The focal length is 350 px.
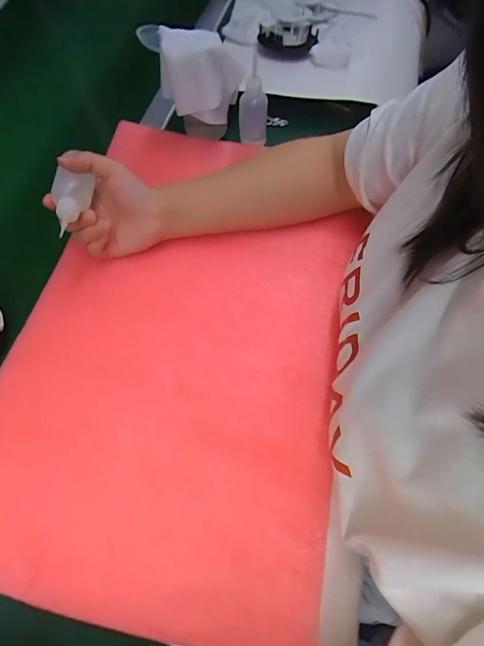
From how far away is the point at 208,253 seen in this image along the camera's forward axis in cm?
41.0

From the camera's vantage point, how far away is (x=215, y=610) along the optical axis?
27.3 cm

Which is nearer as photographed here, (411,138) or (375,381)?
(375,381)

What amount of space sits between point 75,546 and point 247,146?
0.491m

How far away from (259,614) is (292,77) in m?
0.654

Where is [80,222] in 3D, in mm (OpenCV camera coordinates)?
(-161, -100, 348)

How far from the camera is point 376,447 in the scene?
0.740 ft

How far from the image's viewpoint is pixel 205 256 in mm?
409

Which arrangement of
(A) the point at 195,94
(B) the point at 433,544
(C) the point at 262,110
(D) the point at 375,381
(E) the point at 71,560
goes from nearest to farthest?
(B) the point at 433,544 < (D) the point at 375,381 < (E) the point at 71,560 < (C) the point at 262,110 < (A) the point at 195,94

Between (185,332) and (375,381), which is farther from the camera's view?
(185,332)

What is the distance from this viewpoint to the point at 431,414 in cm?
20.6

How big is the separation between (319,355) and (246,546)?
182 mm

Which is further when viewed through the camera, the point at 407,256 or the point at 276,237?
the point at 276,237

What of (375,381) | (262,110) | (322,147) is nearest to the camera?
(375,381)

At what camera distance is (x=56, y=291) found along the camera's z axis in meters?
0.379

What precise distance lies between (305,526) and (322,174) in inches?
13.78

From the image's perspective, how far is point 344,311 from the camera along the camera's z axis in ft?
1.042

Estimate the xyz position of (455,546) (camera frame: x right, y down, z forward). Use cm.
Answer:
(10.2, 10.7, 16.7)

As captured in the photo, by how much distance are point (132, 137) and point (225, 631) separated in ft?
1.760

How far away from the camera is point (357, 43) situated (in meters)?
0.559

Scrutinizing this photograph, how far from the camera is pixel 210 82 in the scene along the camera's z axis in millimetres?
515

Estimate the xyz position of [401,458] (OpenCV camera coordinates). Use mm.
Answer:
(94, 80, 208)

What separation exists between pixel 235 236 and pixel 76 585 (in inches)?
14.20
